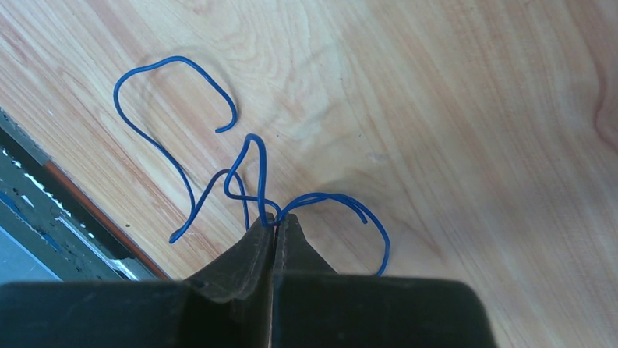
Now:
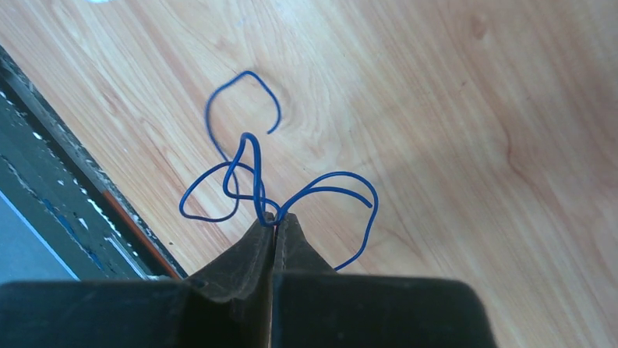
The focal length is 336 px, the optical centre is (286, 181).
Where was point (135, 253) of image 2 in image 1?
[91, 235]
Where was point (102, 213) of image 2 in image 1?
[44, 190]
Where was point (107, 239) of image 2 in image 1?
[58, 219]
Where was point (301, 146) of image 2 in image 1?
[272, 103]
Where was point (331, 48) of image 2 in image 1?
out of view
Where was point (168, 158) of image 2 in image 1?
[103, 122]
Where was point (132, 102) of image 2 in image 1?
[42, 45]
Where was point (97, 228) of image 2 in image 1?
[44, 206]
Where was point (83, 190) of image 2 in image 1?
[17, 163]
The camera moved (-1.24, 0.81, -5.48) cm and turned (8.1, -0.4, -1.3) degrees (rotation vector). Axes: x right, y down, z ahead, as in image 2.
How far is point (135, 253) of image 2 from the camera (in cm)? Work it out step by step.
Match in image 1: (91, 235)
Lens distortion: small
Without the rotation = (91, 235) rotated by (-8.1, 0.4, 1.3) degrees = (86, 280)
Disparity in x = 86 - 135 = -49 px
Pixels from centre = 86 - 286 = -200 px
Depth = (focal length · move right - pixels from centre · move ahead) / disparity = (336 · (-1.24) - (-200) · (-5.48)) / (-49) = (-416.64 - 1096) / (-49) = -1512.64 / (-49) = 30.9 cm
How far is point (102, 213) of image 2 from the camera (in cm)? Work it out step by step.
Match in image 1: (44, 190)
Lens distortion: small
Without the rotation = (44, 190) rotated by (-8.1, 0.4, 1.3) degrees = (44, 232)
Disparity in x = 44 - 102 = -58 px
Pixels from centre = 44 - 286 = -242 px
Depth = (focal length · move right - pixels from centre · move ahead) / disparity = (336 · (-1.24) - (-242) · (-5.48)) / (-58) = (-416.64 - 1326.16) / (-58) = -1742.8 / (-58) = 30.0 cm
